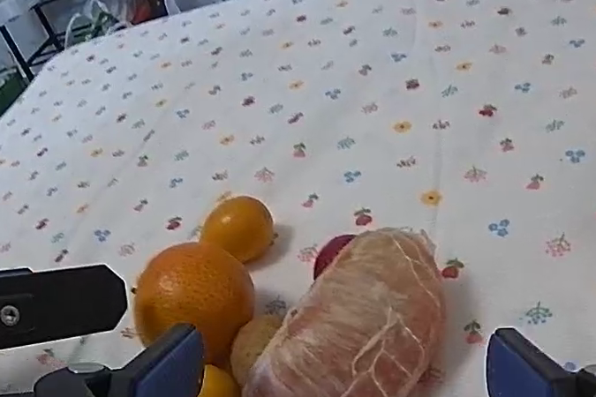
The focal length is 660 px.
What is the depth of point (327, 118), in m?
0.295
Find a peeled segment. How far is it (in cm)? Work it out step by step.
Pixel: (357, 344)
Edge pixels: (294, 308), (411, 389)
Size in the image = sqrt((411 - 294)^2 + (389 - 308)^2) = 142 px
True size: about 3.8 cm
Distance = focal length * true size / size in the image = 660 * 3.8 / 142 = 17.7 cm
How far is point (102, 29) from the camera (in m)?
1.698
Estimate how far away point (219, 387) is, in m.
0.176
